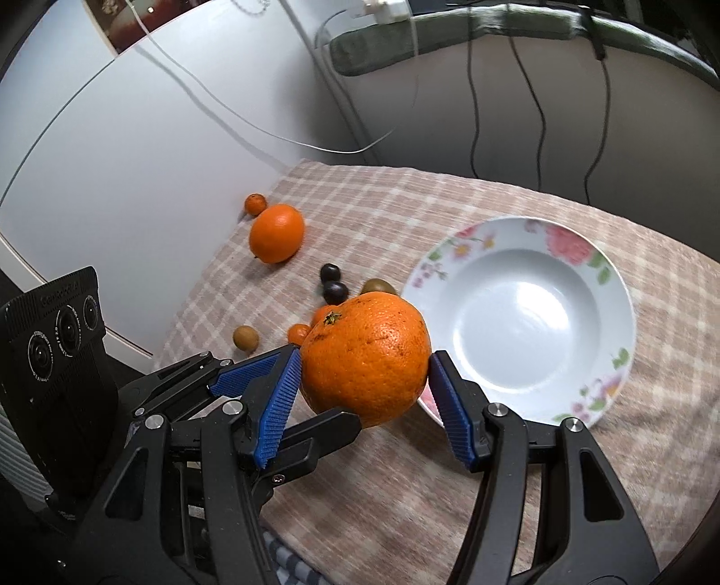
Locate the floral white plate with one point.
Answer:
(608, 360)

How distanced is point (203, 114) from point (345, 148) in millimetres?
325

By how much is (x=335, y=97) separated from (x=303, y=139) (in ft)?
0.406

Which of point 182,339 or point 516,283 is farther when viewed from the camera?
point 182,339

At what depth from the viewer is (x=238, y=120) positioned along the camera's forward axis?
37.7 centimetres

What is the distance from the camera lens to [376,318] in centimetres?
11.6

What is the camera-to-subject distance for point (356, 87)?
1.426 ft

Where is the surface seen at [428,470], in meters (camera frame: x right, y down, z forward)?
(0.045, 0.126, 0.154)

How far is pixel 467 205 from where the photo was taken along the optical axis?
0.276 m

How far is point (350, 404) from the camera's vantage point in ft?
0.342

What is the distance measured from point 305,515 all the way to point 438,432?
0.126 meters

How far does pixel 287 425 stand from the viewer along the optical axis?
21.2 cm

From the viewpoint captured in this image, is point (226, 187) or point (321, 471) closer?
point (321, 471)

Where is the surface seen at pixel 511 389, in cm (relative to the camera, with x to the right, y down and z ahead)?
(10.3, 7.3, 16.2)

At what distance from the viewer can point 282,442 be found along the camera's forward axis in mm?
85

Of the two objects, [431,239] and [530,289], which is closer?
[530,289]

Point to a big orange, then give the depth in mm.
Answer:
[365, 356], 106 mm

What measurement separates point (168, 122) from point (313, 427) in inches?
17.83

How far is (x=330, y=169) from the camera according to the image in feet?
1.407
